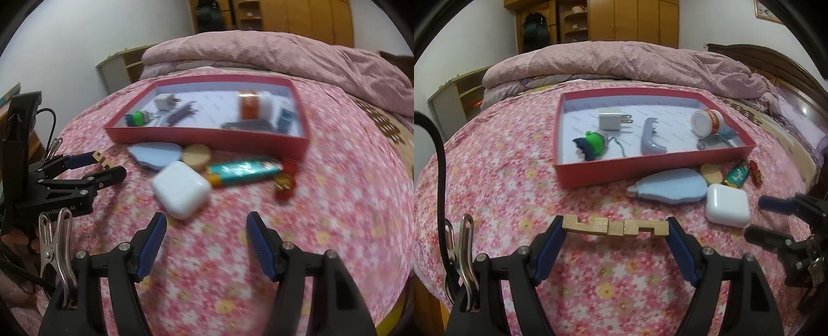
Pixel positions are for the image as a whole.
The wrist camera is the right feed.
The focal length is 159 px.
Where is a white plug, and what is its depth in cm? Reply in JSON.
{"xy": [610, 121], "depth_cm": 19.2}
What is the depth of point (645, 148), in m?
0.168
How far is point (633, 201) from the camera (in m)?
0.141
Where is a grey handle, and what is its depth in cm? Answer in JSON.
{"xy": [650, 140], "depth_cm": 16.7}
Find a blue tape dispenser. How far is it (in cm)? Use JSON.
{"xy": [672, 187], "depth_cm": 13.5}
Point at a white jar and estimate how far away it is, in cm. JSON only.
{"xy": [706, 122], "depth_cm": 18.7}
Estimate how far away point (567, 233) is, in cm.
12.1
